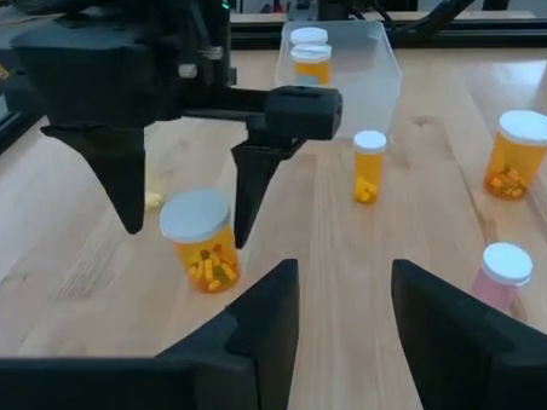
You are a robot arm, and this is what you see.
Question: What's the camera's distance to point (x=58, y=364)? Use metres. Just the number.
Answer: 0.037

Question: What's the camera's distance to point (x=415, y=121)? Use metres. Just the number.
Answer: 0.431

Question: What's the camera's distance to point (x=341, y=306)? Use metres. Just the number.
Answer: 0.267

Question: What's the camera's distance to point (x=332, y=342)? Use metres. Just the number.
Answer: 0.248

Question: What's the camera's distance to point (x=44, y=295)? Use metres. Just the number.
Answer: 0.303

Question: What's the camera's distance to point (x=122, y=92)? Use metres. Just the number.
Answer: 0.153

